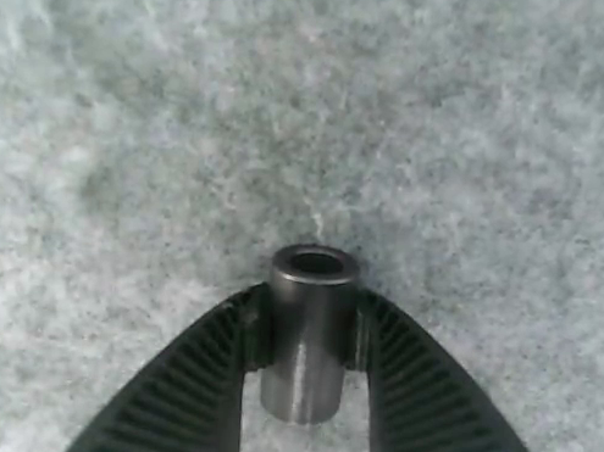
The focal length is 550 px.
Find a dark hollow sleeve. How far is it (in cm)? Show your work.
Location: (309, 353)
Endpoints: (306, 425), (320, 245)
Span in the image = √((320 - 306)² + (425 - 245)²) = 181 px
Physical span ≈ 3.9 cm
Distance from the camera = focal length · physical span / span in the image = 550 · 3.9 / 181 = 11.9 cm
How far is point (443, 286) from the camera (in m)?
0.12
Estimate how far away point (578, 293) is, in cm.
12.5
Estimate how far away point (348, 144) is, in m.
0.12
